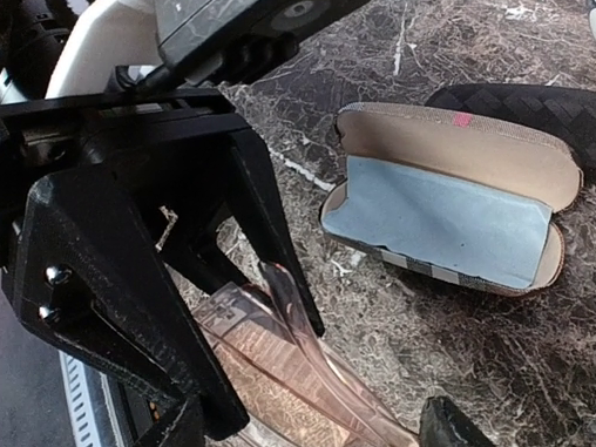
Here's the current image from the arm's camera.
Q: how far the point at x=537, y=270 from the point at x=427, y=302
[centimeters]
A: 7.1 centimeters.
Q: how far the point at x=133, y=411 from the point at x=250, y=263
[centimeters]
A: 16.7 centimeters.
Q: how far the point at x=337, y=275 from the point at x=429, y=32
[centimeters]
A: 25.2 centimeters.
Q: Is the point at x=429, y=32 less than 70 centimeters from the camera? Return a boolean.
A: True
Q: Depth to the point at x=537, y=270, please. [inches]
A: 7.9 inches.
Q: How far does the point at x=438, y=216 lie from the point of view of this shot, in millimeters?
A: 244 millimeters.
